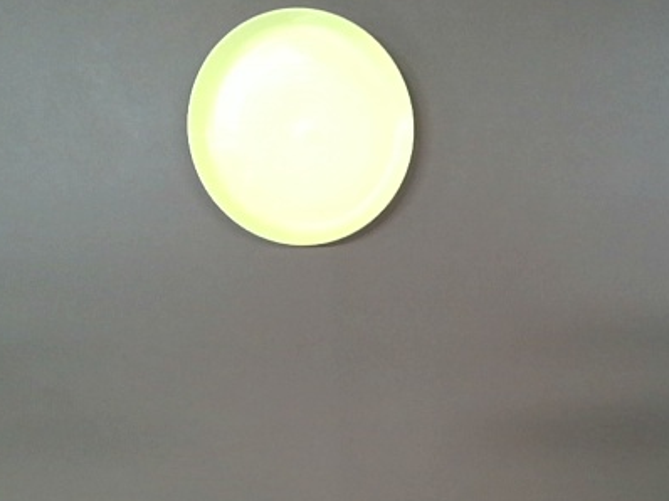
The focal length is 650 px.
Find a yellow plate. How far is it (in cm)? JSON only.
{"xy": [301, 128], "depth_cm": 53.7}
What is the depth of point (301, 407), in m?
0.603
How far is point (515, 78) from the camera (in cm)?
52.6
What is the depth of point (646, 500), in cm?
61.4
